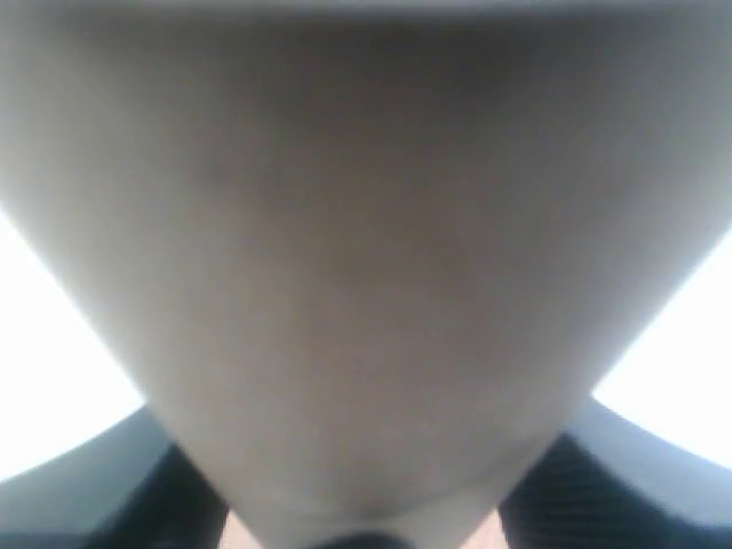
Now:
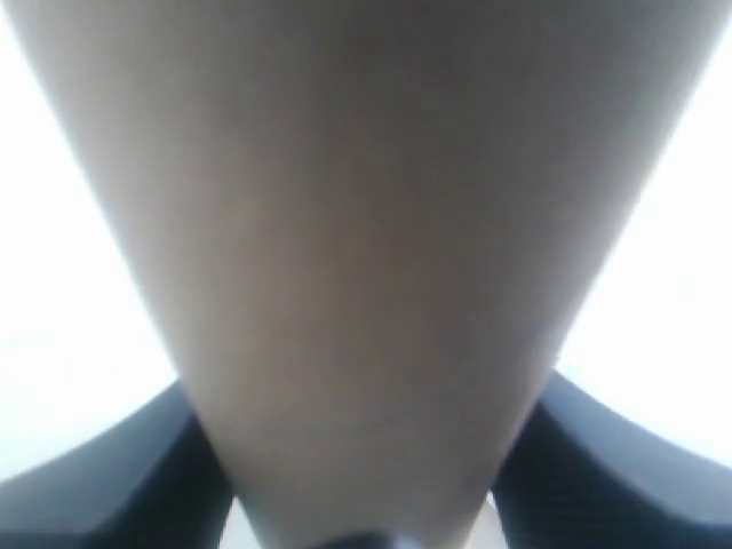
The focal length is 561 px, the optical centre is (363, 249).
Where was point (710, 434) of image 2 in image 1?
[718, 264]
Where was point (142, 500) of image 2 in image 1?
on the gripper
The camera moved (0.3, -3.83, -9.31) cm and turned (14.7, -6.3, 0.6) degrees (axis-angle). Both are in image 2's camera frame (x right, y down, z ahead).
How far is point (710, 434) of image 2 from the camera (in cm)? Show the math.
Match in image 1: (718, 264)
Lens distortion: small
With the camera's turn undone = (718, 264) rotated by (-14.7, 6.3, -0.6) degrees = (830, 415)
Shift in x = 830 − 710 = 120 px
Pixels from centre = 830 − 363 = 467 px
Depth = (focal length × move right − pixels from centre × move ahead) / shift = (561 × 0.3 − 467 × (-9.31)) / 120 = (168.3 − (-4347.77)) / 120 = 4516.07 / 120 = 37.6 cm
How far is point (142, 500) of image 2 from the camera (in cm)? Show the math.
Match in image 1: it moves with the camera, so can't triangulate
Depth by eye ≈ 6.9 cm
